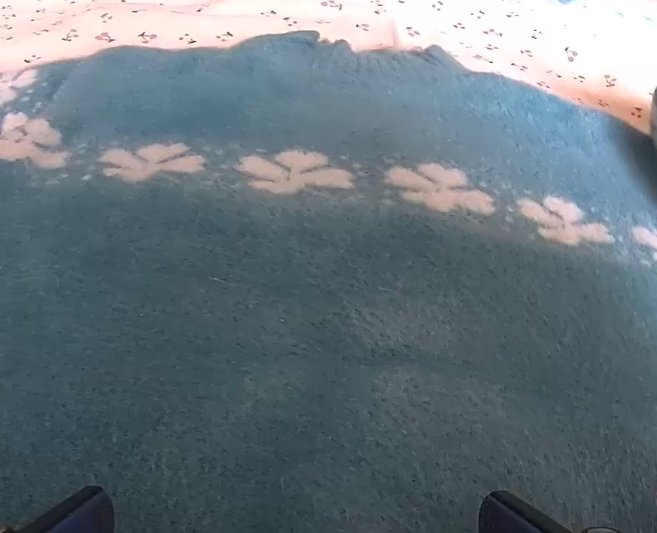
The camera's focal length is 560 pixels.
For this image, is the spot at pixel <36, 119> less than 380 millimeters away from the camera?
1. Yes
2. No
1
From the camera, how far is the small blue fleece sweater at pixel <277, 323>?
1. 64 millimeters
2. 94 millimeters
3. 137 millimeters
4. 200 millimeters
4
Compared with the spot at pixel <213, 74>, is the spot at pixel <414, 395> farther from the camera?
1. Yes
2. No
2
